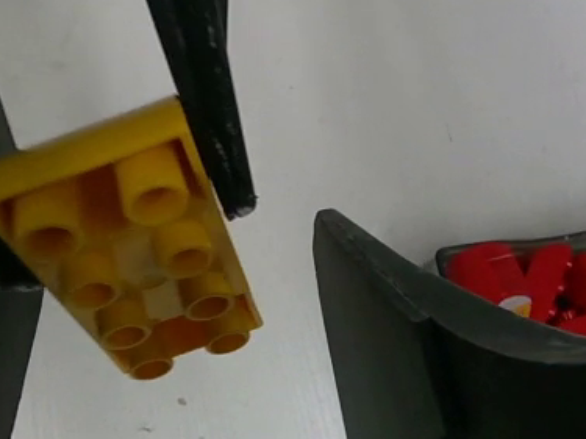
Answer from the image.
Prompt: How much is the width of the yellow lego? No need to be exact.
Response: 3 cm

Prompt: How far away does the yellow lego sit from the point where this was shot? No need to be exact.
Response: 9 cm

